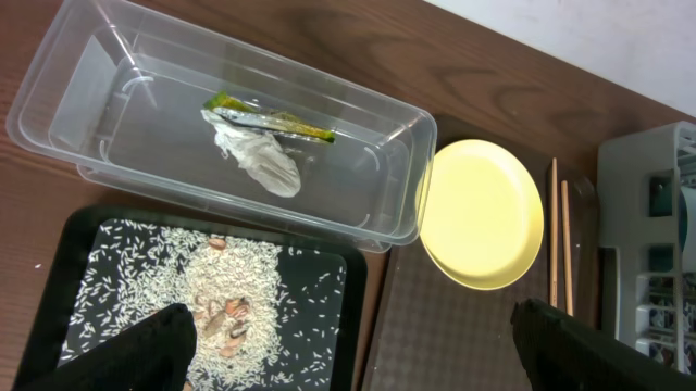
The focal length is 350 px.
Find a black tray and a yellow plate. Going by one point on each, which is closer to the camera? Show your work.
Black tray: at (49, 330), depth ≈ 29.9 cm
Yellow plate: at (482, 229), depth ≈ 45.1 cm
Comparison: 29.9 < 45.1
Closer: black tray
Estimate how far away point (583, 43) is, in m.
0.51
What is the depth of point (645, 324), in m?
0.43
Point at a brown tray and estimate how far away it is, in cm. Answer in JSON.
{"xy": [443, 347], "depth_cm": 41.1}
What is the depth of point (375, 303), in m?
0.40
